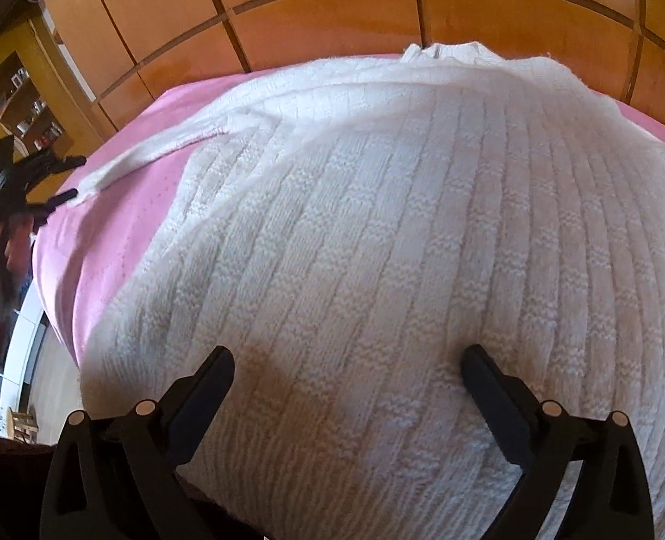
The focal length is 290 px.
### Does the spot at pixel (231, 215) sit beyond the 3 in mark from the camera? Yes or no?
yes

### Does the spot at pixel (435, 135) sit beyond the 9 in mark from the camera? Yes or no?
no

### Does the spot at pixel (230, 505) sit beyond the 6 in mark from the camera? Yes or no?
no

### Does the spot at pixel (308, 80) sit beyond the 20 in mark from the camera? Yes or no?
no

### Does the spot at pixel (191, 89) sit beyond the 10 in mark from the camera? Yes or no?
yes

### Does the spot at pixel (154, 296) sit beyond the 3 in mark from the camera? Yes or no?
yes

